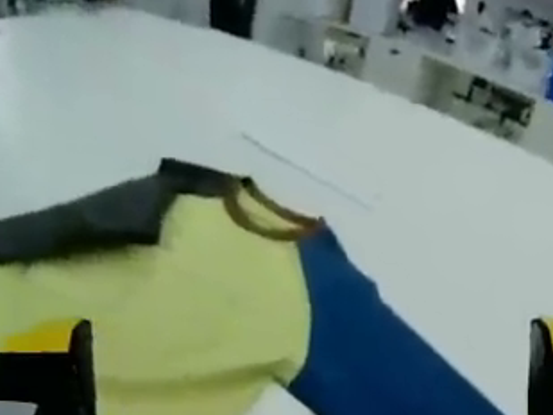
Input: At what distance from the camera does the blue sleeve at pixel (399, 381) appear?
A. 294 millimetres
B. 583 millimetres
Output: A.
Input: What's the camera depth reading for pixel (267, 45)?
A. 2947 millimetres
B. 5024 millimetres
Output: A.
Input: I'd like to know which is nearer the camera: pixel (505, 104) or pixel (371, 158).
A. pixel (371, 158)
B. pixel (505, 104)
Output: A.
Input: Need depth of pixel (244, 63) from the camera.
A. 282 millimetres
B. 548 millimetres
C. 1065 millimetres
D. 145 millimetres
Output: C.
